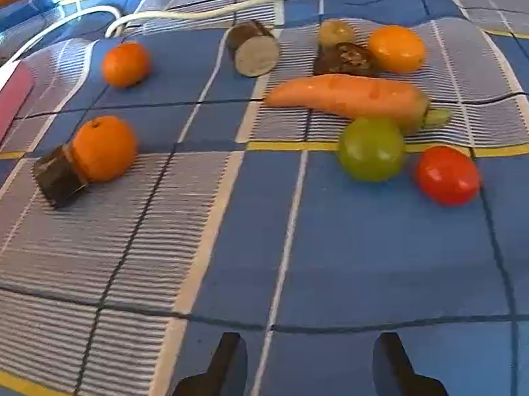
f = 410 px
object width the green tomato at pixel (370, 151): 1.2 inches
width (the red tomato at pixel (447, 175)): 1.2 inches
